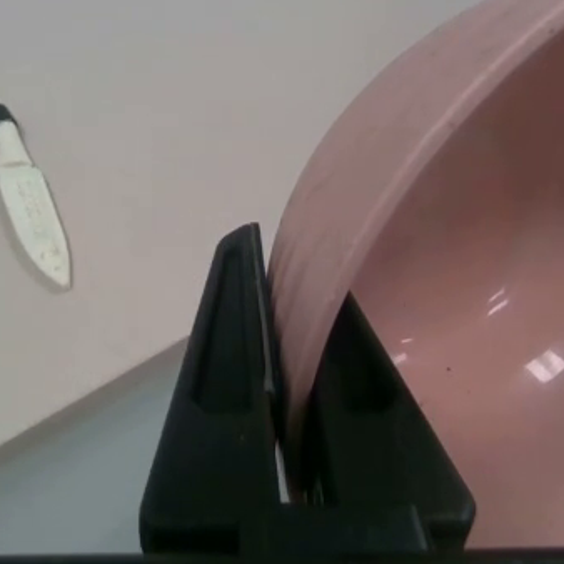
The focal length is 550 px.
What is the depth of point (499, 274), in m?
0.15
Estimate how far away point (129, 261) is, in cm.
29.9
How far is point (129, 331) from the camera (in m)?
0.27
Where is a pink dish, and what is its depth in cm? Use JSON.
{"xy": [526, 206], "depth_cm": 13.9}
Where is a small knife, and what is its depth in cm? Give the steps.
Location: (22, 182)
Edges: (1, 197), (45, 180)
Apparent size = sqrt((45 - 1)^2 + (197 - 180)^2) = 47 px
Physical size ≈ 2.7 cm
Distance from the camera = focal length * physical size / apparent size = 550 * 2.7 / 47 = 31.6 cm
